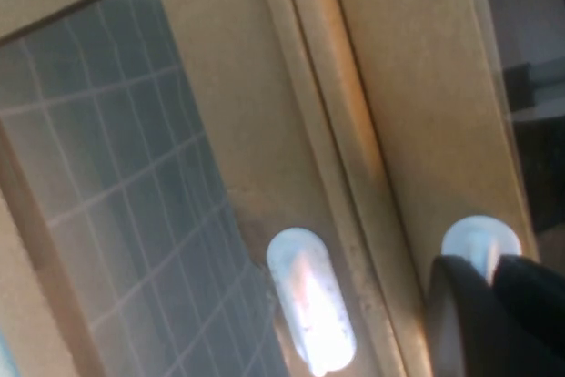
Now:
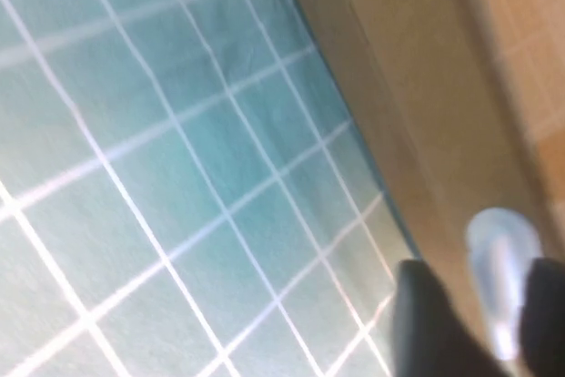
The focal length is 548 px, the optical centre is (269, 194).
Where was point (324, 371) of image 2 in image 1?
out of view
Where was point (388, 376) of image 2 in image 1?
on the gripper
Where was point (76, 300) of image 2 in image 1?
out of view
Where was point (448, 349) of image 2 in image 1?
on the gripper
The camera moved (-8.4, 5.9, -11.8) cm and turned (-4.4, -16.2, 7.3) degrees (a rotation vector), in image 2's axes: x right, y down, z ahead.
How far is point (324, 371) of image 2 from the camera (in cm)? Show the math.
In image 1: out of view, so can't triangulate
Estimated depth ≈ 28.1 cm
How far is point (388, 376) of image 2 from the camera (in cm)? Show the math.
In image 1: it moves with the camera, so can't triangulate
Estimated depth ≈ 6.6 cm
